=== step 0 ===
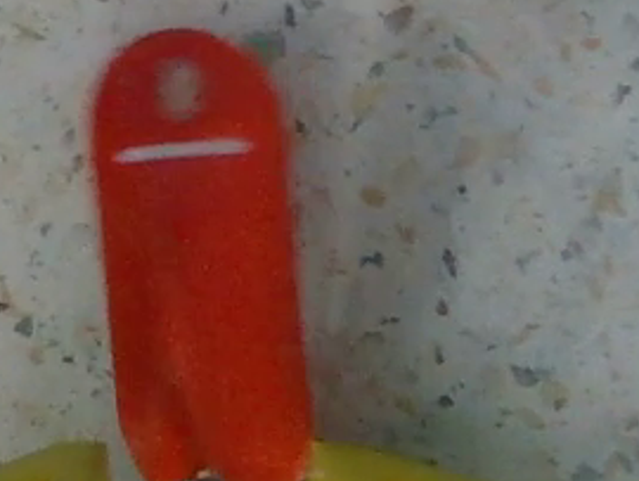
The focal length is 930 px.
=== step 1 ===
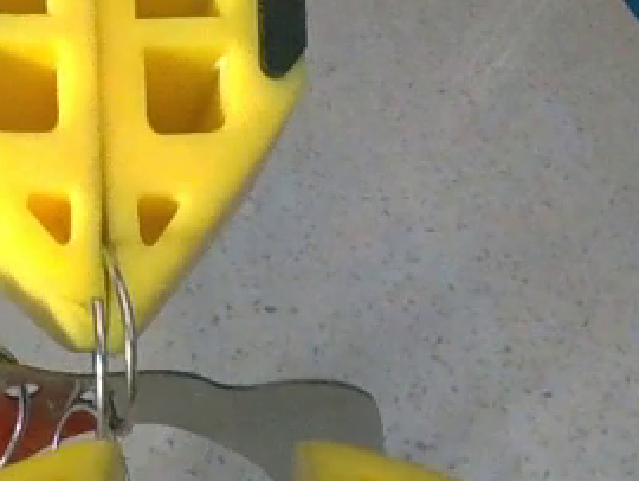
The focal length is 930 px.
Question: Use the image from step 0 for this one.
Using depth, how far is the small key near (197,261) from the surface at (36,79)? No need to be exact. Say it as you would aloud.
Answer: one inch

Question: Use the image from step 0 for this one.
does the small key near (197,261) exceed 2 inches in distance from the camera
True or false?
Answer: true

